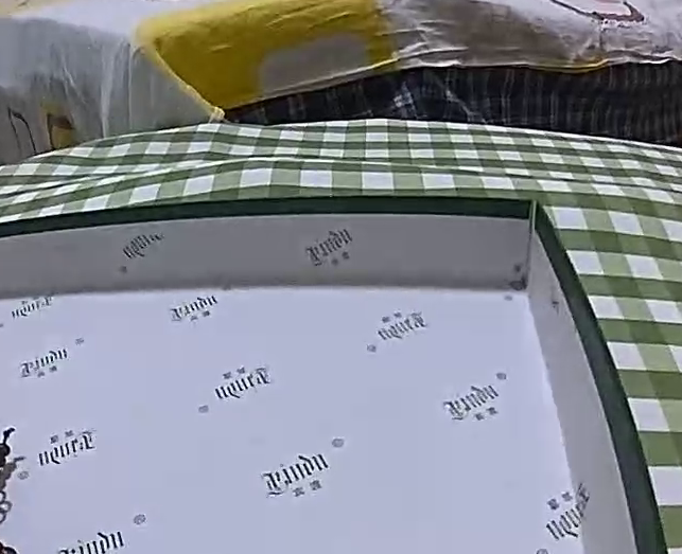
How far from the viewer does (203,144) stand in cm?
42.7

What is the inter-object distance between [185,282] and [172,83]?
0.253 meters

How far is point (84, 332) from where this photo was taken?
0.760ft

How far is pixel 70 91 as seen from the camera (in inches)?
22.05

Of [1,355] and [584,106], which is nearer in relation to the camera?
[1,355]

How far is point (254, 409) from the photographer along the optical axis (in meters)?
0.194

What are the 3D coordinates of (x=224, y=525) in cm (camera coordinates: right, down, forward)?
(-2.9, 6.4, 15.8)

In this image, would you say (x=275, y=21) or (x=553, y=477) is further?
(x=275, y=21)

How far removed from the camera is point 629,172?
40.0 cm

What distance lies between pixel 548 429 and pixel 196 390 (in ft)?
0.365

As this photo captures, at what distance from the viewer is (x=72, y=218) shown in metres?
0.244

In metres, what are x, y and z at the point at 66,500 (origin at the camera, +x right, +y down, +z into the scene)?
(-0.077, 0.062, 0.164)

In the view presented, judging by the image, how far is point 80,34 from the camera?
0.511 meters

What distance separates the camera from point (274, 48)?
0.499m

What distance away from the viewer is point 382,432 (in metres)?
0.185

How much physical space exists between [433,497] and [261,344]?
0.084 meters

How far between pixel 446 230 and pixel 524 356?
0.054 meters

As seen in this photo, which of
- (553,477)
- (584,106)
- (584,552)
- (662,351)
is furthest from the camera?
(584,106)

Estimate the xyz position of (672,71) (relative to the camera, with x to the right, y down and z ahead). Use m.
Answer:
(0.524, -0.341, 0.881)

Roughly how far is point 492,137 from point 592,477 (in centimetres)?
32.7

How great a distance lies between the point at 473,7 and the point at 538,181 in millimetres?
381

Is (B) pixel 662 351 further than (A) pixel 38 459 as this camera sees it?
Yes

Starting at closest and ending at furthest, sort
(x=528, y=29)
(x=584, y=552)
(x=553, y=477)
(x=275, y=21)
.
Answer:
(x=584, y=552) < (x=553, y=477) < (x=275, y=21) < (x=528, y=29)
